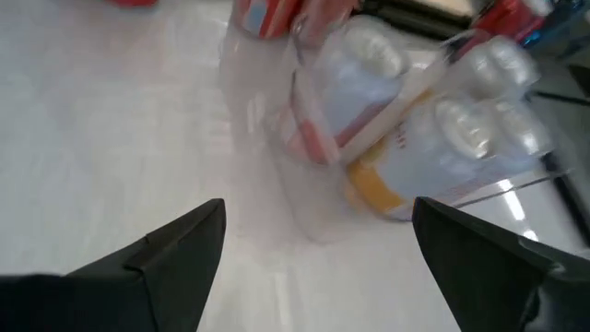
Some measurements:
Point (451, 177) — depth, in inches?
7.8

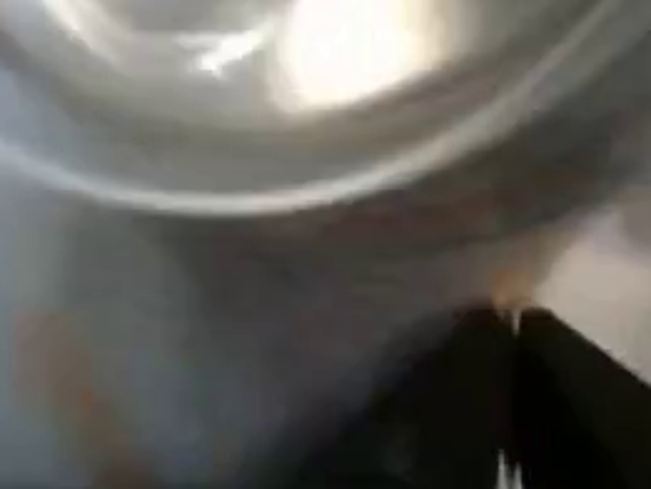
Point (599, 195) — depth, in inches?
5.1

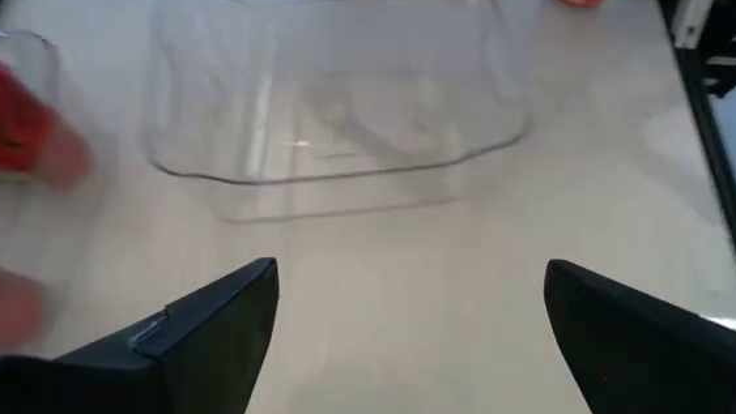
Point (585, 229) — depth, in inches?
14.7

